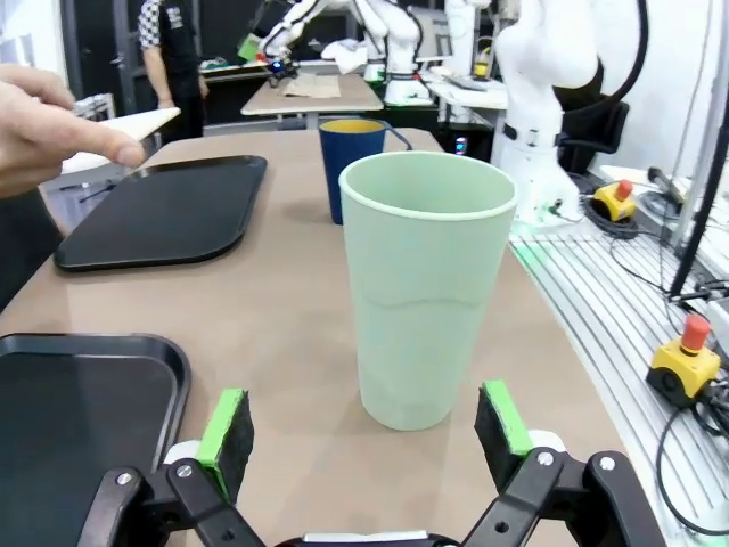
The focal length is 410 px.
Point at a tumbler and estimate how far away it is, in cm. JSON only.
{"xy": [424, 291], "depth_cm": 18.2}
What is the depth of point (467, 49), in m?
2.891
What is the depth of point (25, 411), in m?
0.237
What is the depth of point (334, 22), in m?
3.838
